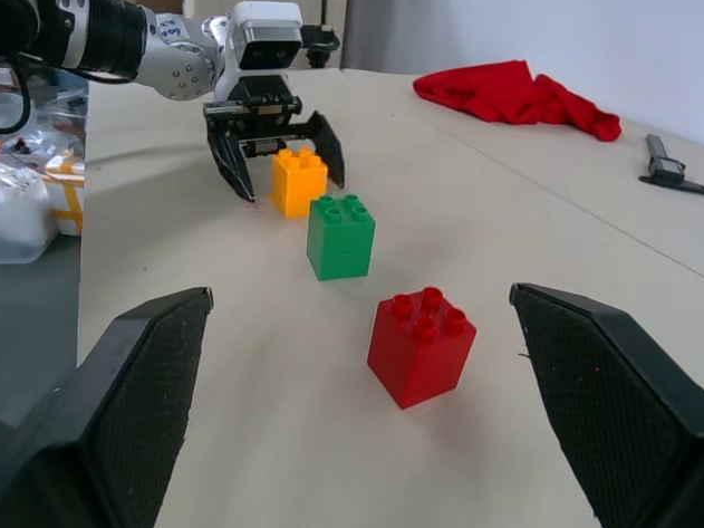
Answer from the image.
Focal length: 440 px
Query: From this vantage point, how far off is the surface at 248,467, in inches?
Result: 6 in
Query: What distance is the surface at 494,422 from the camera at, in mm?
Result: 194 mm
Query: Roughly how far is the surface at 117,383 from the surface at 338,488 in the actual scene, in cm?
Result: 12 cm
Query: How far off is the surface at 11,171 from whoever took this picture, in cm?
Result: 134 cm
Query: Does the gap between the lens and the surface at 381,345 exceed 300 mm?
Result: No
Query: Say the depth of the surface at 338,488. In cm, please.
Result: 16 cm
